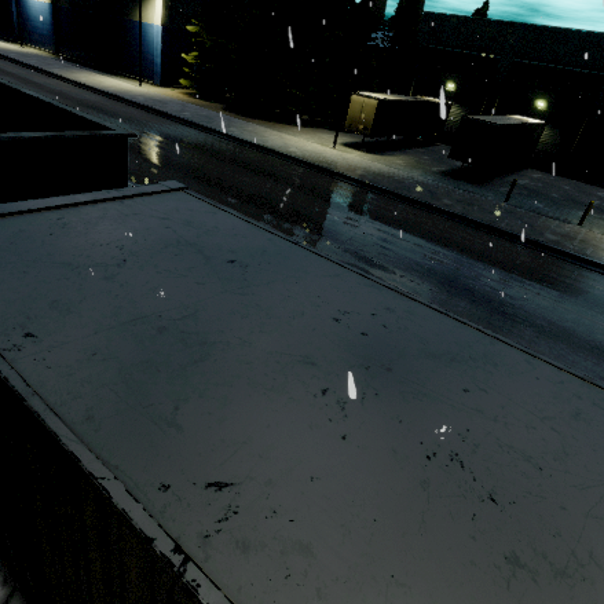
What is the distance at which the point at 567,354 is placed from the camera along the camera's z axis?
1204 cm

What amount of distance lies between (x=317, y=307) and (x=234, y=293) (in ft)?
1.78

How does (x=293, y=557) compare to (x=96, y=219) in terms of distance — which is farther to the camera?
(x=96, y=219)

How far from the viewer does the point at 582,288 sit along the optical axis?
16.5m

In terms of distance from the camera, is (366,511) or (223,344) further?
(223,344)

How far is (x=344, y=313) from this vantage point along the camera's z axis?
2.88 m

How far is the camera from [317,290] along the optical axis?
3.07 meters

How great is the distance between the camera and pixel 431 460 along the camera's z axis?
1.92 metres

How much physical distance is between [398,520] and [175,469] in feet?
2.77

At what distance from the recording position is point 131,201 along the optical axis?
3875mm

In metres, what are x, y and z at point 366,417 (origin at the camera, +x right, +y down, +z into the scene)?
(0.30, 0.54, 2.07)

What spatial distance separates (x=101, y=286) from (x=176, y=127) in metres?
29.3

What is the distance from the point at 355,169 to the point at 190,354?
25.1m

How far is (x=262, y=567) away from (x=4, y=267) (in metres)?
2.30

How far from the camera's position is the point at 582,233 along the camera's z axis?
22.4 m

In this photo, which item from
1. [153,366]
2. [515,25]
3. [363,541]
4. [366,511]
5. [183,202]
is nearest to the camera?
[363,541]

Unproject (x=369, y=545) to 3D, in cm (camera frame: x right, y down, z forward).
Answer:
(23, 84, 152)

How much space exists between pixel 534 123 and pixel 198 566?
39.8 meters

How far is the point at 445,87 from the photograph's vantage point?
4161cm

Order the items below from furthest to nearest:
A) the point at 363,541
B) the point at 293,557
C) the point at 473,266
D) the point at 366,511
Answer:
the point at 473,266 > the point at 366,511 > the point at 363,541 > the point at 293,557

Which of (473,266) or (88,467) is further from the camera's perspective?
(473,266)

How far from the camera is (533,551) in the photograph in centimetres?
163

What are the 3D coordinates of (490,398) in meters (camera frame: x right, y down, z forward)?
(0.99, 0.51, 2.38)
